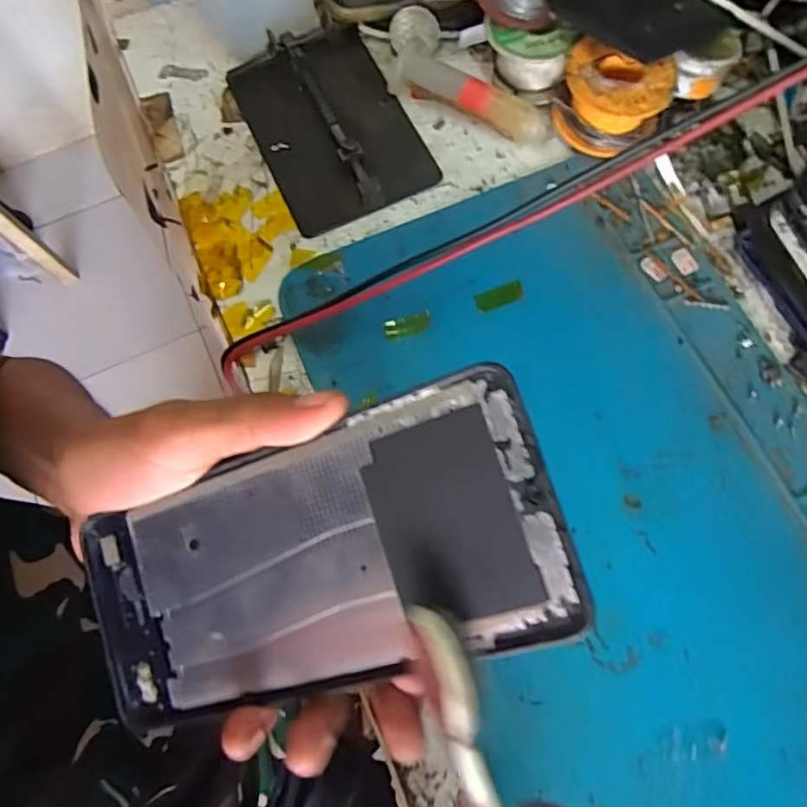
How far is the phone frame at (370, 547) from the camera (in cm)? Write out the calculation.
Edge pixels: (102, 644), (554, 492)
Actual size ≈ 14.2 cm
Size in the image = √((554 - 102)² + (644 - 492)²) = 477 px
Focal length ≈ 600 px
Distance from the camera = focal length × actual size / size in the image = 600 × 14.2 / 477 = 17.9 cm
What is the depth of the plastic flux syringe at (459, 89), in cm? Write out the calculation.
Edge pixels: (392, 65), (549, 128)
Actual size ≈ 9.0 cm
Size in the image = √((549 - 392)² + (128 - 65)²) = 169 px
Distance from the camera = focal length × actual size / size in the image = 600 × 9.0 / 169 = 32.0 cm
